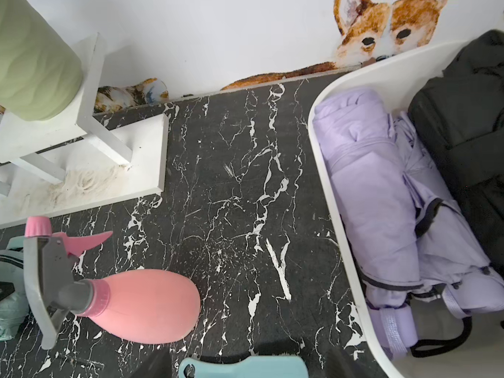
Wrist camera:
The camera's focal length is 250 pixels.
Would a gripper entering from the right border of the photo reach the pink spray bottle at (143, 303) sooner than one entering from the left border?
No.
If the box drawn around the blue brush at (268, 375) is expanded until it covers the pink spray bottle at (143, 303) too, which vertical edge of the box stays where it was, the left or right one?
Right.
